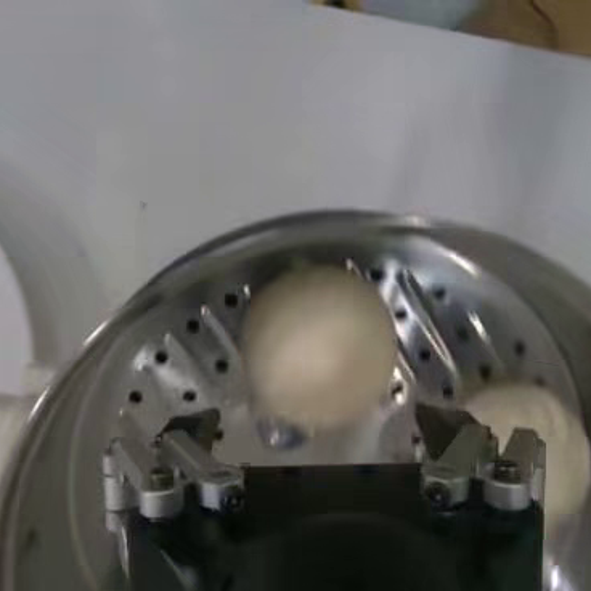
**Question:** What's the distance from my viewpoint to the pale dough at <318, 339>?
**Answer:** The estimated depth of the pale dough at <318, 339> from the camera is 21.9cm.

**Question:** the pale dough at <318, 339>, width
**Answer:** To fit around the pale dough at <318, 339>, the fingers should spread 6.8cm.

